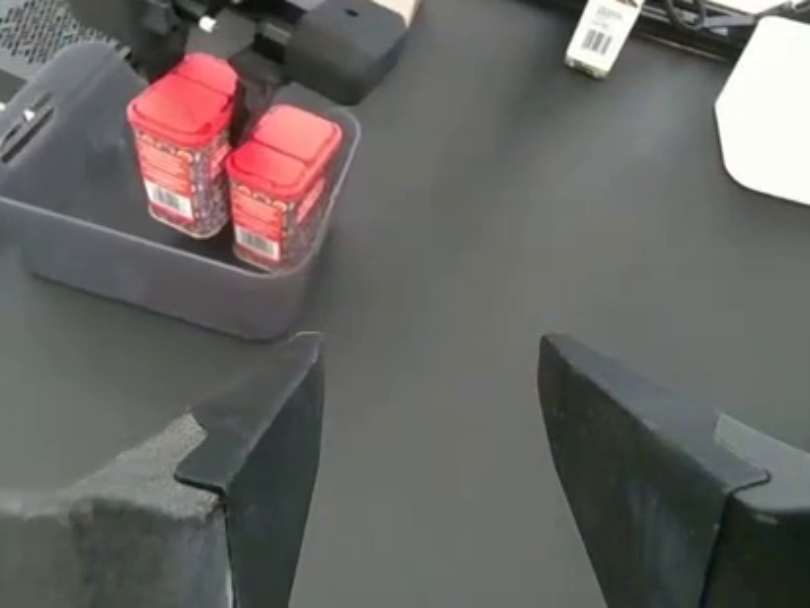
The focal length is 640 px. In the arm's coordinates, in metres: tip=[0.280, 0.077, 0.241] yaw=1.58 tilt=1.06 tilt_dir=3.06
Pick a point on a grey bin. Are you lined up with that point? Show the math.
Grey bin: pixel (75, 238)
Spot straight below the gripper: below the image
Gap right in the image: about -0.141 m
Gap up in the image: about 0.166 m
Image right, in the arm's axes = (cos(yaw), sin(yaw)) = (cos(1.58), sin(1.58)) = (-0.009, 1.000)
Image up, in the arm's axes = (-sin(yaw), cos(yaw)) = (-1.000, -0.009)
Move = gap right * image right + gap up * image up = -0.141 * (-0.009, 1.000) + 0.166 * (-1.000, -0.009) = (-0.165, -0.142) m
New position = tip + move = (0.280, 0.077) + (-0.165, -0.142) = (0.115, -0.065) m
Distance to move = sqrt((-0.165)^2 + (-0.142)^2) = 0.218 m
Lined up (within 0.02 m)? 0.218 >= 0.02, so no
